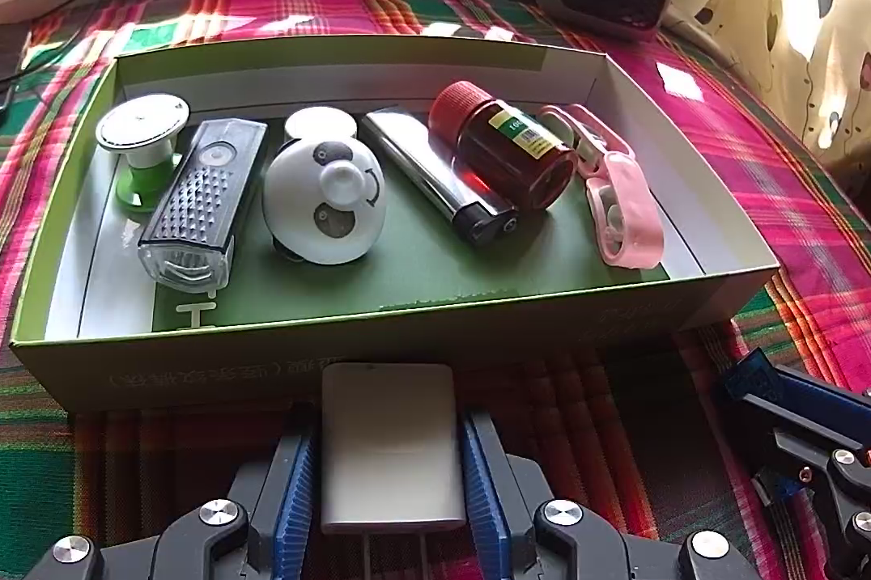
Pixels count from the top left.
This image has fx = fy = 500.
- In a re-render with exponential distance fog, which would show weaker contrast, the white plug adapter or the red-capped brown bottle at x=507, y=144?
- The red-capped brown bottle
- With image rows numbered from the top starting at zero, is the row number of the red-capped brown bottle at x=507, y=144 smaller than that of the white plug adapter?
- Yes
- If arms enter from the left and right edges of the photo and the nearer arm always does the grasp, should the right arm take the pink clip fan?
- Yes
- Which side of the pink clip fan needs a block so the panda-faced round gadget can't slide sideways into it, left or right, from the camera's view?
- Left
